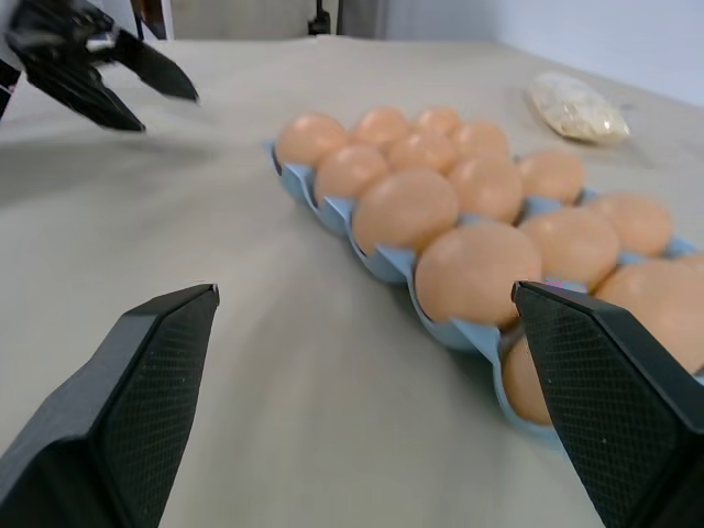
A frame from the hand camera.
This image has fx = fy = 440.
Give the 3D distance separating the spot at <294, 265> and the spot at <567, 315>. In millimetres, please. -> 160 millimetres
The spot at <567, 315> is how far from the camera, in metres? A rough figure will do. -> 0.08 metres
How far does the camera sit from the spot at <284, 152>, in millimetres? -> 256 millimetres
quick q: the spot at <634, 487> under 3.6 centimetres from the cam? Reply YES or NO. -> NO
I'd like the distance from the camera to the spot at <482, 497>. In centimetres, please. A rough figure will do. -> 13 centimetres
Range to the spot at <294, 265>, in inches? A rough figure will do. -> 9 inches
